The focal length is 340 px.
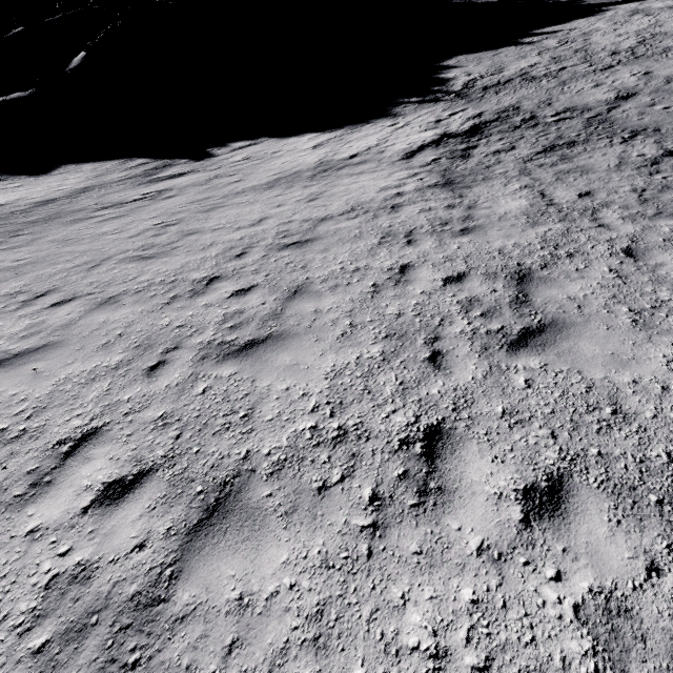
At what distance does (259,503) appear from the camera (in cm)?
321

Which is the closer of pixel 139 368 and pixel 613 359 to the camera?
pixel 613 359

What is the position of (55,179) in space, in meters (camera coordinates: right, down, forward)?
(-19.12, -10.69, 22.88)

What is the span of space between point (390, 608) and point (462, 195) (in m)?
10.6

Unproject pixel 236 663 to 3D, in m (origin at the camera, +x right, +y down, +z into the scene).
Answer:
(-0.69, 2.24, 2.31)

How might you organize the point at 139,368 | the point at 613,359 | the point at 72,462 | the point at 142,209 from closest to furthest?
the point at 72,462, the point at 613,359, the point at 139,368, the point at 142,209

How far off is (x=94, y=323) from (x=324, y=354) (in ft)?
15.5

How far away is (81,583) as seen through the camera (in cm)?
282

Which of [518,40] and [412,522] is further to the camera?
[518,40]

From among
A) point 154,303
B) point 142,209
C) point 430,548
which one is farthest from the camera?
point 142,209

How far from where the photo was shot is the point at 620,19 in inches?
1178

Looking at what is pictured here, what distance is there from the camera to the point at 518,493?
9.89ft

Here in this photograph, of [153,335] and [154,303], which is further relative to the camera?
[154,303]

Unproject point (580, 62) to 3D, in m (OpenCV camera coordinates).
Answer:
(16.02, -17.95, 22.05)

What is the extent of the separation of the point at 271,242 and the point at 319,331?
14.6 ft

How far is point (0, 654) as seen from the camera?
2.49 metres

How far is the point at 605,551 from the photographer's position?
8.54ft

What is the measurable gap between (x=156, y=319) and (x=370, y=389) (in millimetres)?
4440

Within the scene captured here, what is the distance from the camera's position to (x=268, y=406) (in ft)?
13.8

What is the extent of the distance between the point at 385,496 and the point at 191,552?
1763 millimetres

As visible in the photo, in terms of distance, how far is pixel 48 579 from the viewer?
2869 millimetres

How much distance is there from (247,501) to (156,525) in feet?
2.81

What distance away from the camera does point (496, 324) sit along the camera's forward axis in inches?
198
